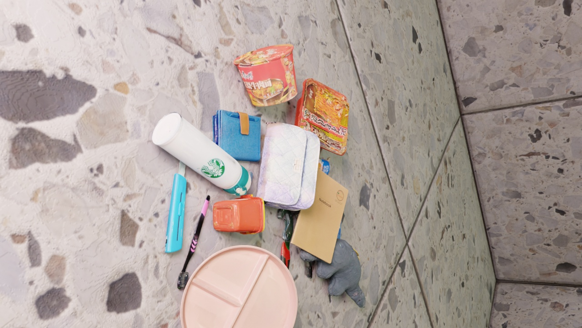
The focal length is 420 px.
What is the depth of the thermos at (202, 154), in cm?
79.4
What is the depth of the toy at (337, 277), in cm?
115.6
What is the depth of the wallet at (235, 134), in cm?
90.9
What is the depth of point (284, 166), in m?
0.929
